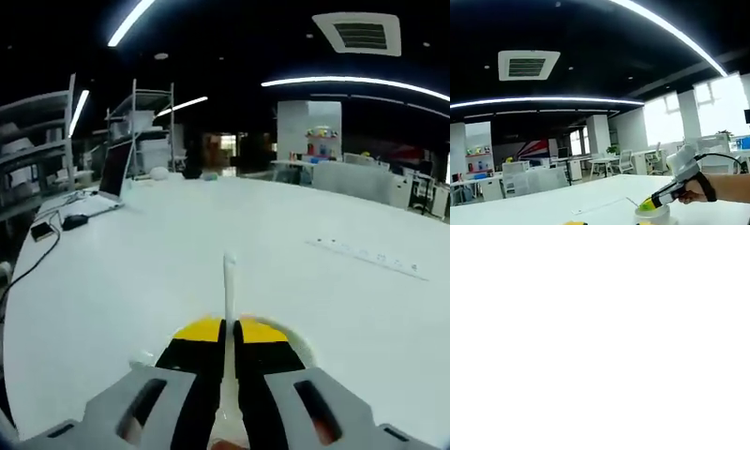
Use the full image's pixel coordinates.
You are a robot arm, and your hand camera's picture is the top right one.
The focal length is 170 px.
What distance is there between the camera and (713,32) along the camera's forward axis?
2348 mm

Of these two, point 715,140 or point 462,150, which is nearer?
point 715,140

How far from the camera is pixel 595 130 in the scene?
5.893 metres

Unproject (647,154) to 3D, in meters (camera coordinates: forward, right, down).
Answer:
(4.676, 1.402, 1.194)

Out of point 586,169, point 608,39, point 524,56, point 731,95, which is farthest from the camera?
point 586,169

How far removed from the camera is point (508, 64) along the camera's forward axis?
7.353ft

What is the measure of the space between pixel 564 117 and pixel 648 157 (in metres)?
3.305

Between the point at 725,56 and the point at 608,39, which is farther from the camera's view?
the point at 725,56

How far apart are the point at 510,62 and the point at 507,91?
1.484m

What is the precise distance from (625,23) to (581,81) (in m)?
1.989

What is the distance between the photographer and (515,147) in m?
4.969

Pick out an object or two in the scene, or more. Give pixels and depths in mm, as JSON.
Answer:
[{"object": "cup", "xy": [654, 216], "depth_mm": 329}]

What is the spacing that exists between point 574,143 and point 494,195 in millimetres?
3658

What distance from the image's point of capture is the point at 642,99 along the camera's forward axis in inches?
235.75

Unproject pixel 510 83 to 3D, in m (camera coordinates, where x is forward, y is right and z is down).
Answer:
(3.173, -1.875, -0.697)

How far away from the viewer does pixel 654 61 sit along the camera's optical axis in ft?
11.410

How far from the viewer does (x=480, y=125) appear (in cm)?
338.3

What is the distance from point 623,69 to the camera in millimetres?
3684
